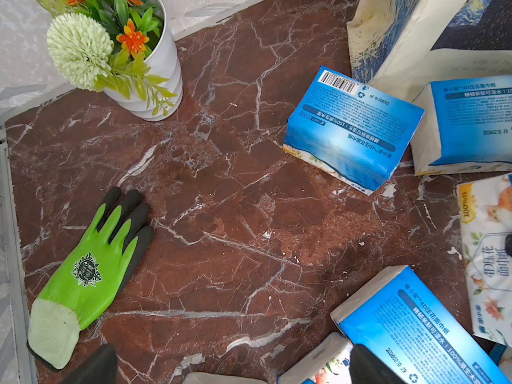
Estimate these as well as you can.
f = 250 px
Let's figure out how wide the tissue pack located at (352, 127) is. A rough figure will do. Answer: 13 centimeters
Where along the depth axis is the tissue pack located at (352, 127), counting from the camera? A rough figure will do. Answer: 28 centimeters
